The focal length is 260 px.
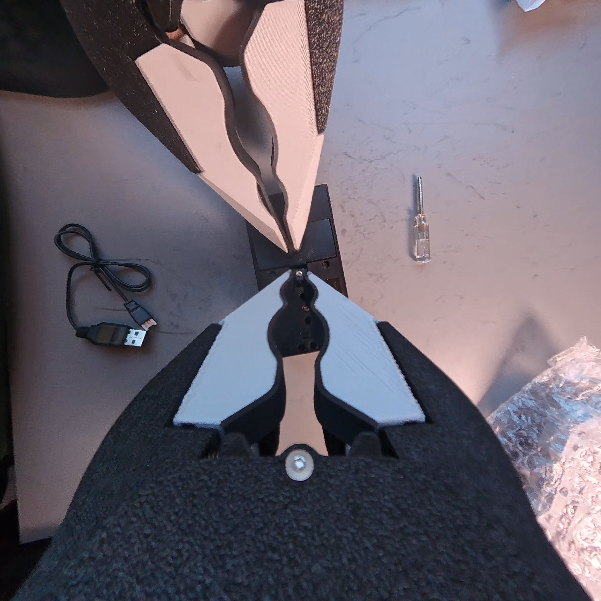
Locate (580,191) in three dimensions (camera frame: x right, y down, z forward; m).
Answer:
(0.199, -0.077, 0.181)

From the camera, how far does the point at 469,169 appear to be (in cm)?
18.4

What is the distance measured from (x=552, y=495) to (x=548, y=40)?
0.988ft

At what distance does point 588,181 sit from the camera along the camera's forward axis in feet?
0.594

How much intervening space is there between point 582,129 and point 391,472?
10.73 inches

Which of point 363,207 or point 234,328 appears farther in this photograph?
point 363,207

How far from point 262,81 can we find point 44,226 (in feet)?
0.667

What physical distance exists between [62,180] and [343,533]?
271mm

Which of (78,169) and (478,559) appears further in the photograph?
(78,169)

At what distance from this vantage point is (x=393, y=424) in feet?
0.208

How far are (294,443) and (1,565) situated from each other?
223 millimetres

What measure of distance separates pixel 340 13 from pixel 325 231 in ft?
0.308

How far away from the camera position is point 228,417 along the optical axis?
6.4 centimetres

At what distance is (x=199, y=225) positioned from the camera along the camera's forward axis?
0.191 metres

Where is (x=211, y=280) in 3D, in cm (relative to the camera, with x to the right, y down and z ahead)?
(-6.6, -1.5, 19.1)

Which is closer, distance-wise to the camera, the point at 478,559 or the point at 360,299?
the point at 478,559

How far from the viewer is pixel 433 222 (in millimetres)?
186

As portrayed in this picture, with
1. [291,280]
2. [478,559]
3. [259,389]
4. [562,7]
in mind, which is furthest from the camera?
[562,7]

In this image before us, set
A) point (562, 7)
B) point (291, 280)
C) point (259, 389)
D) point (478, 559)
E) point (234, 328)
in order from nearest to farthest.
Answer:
point (478, 559)
point (259, 389)
point (234, 328)
point (291, 280)
point (562, 7)

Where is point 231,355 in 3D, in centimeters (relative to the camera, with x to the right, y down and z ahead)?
(-2.2, 1.8, 8.2)

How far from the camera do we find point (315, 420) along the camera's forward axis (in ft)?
0.622

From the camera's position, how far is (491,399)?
185 mm

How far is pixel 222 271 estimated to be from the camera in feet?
0.626
